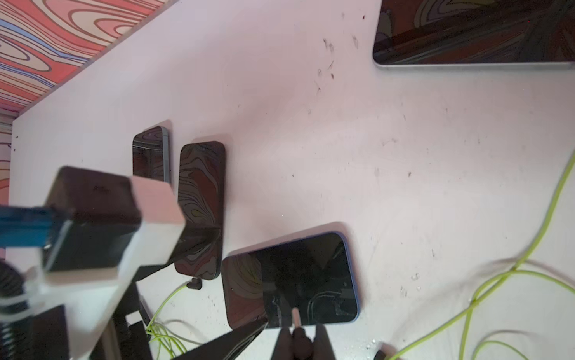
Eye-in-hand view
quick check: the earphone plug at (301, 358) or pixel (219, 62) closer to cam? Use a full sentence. The nearer to the camera, of the earphone plug at (301, 358) and pixel (219, 62), is the earphone plug at (301, 358).
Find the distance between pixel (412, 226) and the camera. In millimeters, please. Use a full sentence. From where the picture was taken, pixel (412, 226) is about 201 millimeters away.
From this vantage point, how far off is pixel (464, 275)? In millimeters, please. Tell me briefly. Looking through the camera, pixel (464, 275) is about 179 millimeters away.
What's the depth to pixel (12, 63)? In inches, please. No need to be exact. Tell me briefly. Measured from the camera, pixel (12, 63) is 22 inches away.
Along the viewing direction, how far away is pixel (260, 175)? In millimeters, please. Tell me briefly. The distance between the lens and pixel (260, 175) is 287 millimeters.
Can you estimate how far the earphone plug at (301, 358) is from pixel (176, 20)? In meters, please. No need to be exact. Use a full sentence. The distance from pixel (176, 20) to the earphone plug at (301, 358) is 0.45 meters.
